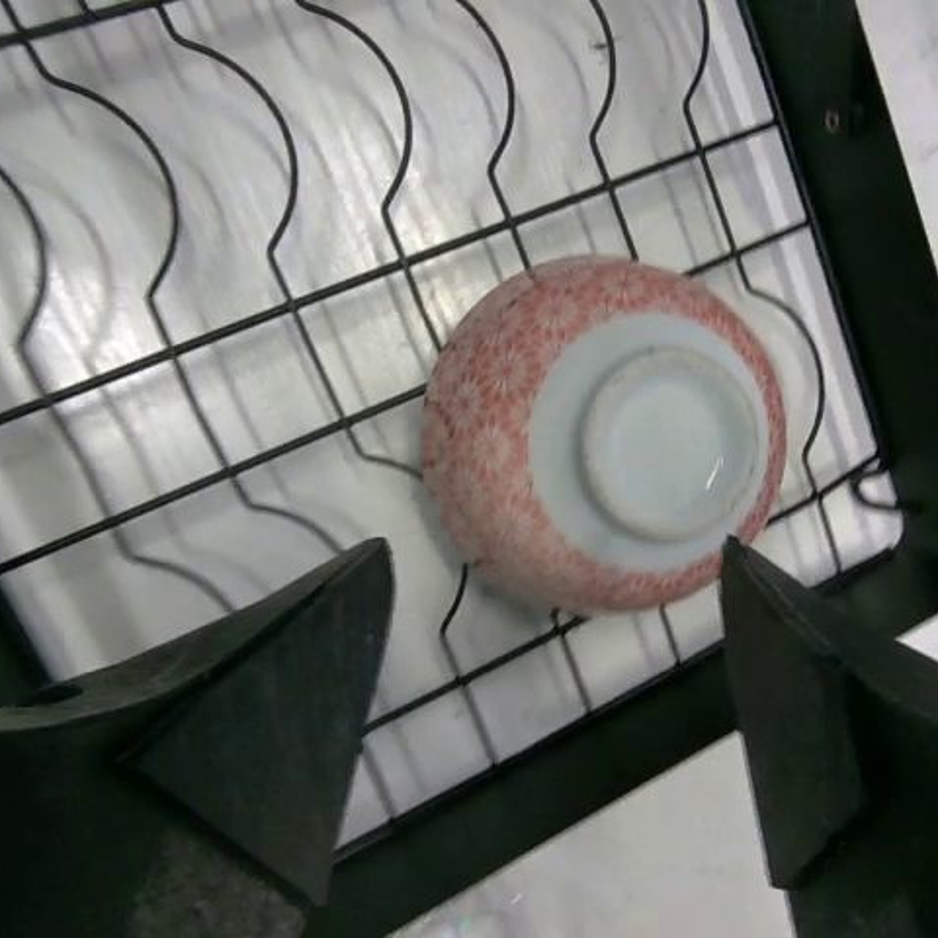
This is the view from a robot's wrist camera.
Check whether the red-and-white flower-patterned bowl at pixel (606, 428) lies right of the TCP. Return a boolean.
Answer: True
Lateral shift needed to align the end effector with the black dish rack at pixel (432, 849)? Measure in metres. Number only. Count right as positive.
Answer: -0.038
From the camera, how far is the red-and-white flower-patterned bowl? Measure in metres. Number only.
Answer: 0.193
Where along the depth axis is the black dish rack, counting from the camera? Measure in metres. Number only.
Answer: 0.225
